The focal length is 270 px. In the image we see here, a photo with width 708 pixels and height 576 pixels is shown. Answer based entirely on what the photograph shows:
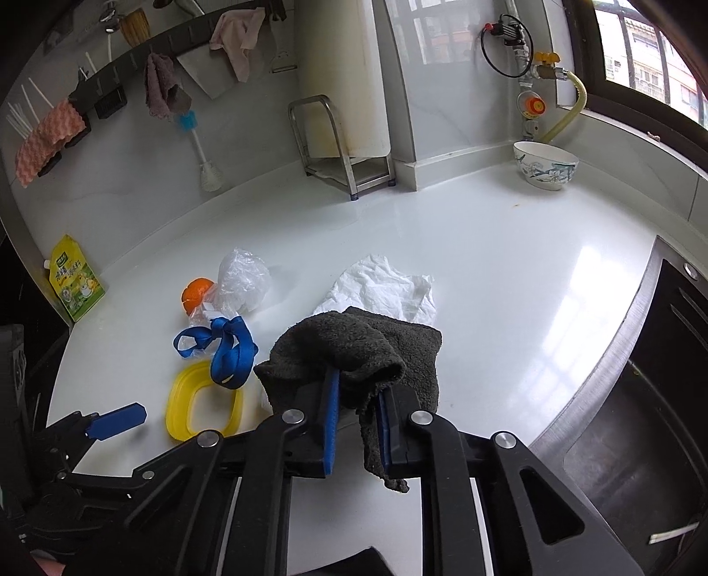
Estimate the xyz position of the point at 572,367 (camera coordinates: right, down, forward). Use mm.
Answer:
(160, 47, 149)

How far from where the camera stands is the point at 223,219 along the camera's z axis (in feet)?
1.529

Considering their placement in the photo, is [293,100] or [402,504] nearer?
[402,504]

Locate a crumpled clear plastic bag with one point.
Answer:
(244, 282)

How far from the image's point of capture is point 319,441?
0.071 m

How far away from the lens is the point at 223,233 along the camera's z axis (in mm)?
417

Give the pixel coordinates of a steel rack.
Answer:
[336, 146]

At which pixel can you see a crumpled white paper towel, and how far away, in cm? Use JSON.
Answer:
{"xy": [383, 288], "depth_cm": 21.5}

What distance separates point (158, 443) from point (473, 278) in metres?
0.319

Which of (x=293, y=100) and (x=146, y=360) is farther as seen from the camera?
(x=293, y=100)

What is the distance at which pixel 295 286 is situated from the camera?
0.271 metres

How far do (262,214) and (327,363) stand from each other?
0.392 meters

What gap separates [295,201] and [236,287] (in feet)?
0.876

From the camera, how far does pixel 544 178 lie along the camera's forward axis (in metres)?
0.308

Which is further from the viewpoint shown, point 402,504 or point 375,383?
point 402,504

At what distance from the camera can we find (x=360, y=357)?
107 millimetres

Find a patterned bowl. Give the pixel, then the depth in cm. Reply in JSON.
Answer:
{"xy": [544, 164], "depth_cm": 28.8}

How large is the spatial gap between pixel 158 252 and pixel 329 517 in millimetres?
564

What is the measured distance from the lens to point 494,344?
180 millimetres

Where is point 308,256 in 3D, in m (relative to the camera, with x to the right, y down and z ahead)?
(-0.054, -0.053, 0.306)

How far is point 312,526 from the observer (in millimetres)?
118

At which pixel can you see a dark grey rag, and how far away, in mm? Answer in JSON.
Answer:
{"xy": [354, 350], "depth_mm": 109}

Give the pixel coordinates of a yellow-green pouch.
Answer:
(75,277)
